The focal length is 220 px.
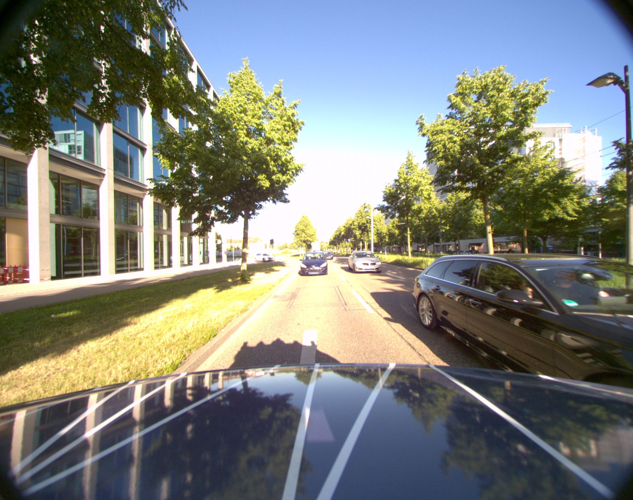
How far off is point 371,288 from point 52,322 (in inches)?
377

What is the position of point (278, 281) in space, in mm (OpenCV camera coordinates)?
(-1978, 1458, 11199)

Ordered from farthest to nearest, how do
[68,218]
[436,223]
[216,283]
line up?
1. [436,223]
2. [68,218]
3. [216,283]

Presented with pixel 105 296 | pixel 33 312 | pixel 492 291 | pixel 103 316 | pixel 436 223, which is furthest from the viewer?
pixel 436 223

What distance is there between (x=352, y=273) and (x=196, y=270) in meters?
14.5

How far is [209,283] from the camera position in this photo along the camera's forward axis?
38.1ft

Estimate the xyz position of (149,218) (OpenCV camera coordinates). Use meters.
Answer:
(-14.42, -2.87, 19.05)

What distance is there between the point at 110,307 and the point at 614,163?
28.3 metres

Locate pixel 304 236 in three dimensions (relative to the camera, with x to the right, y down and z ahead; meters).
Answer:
(-2.96, -3.71, 50.95)

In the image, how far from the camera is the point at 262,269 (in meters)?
19.5

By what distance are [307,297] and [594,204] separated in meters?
32.3

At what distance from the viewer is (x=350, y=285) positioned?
10137mm

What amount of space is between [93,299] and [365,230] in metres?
37.1

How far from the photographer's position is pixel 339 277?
43.6 ft

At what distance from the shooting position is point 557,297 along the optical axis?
10.2 ft

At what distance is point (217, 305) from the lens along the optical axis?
6561 mm

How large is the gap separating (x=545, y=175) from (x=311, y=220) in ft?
152

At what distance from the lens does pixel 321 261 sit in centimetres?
1474

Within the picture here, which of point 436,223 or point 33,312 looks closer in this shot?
point 33,312

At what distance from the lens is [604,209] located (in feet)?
70.1

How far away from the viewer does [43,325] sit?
5.08 metres

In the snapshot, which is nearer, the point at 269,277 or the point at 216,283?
the point at 216,283

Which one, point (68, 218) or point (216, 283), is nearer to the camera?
point (216, 283)
